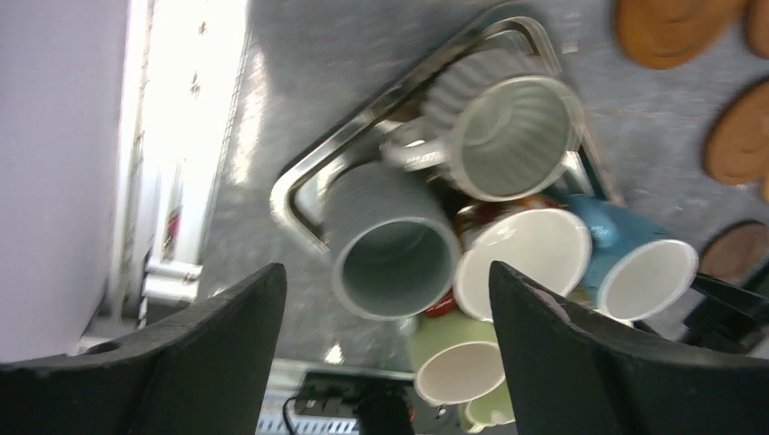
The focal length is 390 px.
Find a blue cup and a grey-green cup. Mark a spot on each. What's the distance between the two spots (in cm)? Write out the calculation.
Blue cup: at (642, 267), depth ≈ 30.9 cm
Grey-green cup: at (394, 244), depth ≈ 34.0 cm
Gap across the image ≈ 19.8 cm
Depth gap = 34.0 − 30.9 = 3.1 cm
Total distance = √(gap across the image² + depth gap²) = √(19.8² + 3.1²) = 20.0 cm
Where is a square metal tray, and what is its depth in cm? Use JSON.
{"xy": [505, 27], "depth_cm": 29.3}
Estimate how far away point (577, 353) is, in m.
0.078
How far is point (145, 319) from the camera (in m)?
0.382
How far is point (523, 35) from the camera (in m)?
0.298
